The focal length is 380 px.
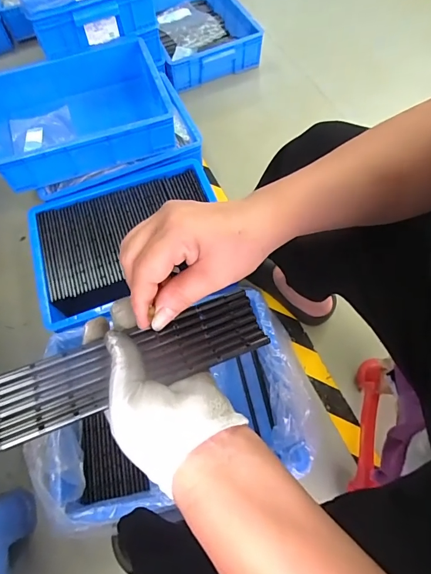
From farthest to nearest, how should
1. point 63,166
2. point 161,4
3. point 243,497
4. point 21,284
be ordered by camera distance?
point 161,4, point 21,284, point 63,166, point 243,497

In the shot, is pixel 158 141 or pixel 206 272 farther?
pixel 158 141

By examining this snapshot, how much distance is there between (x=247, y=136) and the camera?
112.0cm

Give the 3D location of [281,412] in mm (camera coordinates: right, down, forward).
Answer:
(105, 201, 638)

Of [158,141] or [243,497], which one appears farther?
[158,141]

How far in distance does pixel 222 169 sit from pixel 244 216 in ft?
3.278

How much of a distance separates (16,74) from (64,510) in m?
0.959

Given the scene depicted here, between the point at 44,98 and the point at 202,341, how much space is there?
36.85 inches

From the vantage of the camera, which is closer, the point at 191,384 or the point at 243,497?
the point at 243,497

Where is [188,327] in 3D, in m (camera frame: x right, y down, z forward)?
(-0.023, 0.033, 0.321)

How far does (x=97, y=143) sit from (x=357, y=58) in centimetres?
98.8

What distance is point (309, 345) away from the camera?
0.800m

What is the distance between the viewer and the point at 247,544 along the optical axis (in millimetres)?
219

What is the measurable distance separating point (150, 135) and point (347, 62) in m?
0.832

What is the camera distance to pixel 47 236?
2.668ft

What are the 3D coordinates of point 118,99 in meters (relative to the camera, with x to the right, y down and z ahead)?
(-0.276, -0.532, 1.012)

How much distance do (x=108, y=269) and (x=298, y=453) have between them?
19.16 inches

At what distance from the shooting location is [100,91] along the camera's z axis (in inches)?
38.87

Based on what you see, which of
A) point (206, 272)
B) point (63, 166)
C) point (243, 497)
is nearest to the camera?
point (243, 497)

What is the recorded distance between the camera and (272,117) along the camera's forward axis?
108.0 centimetres

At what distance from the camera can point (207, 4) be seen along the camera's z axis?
1290 millimetres

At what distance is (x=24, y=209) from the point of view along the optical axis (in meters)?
0.976

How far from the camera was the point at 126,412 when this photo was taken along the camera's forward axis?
0.250m
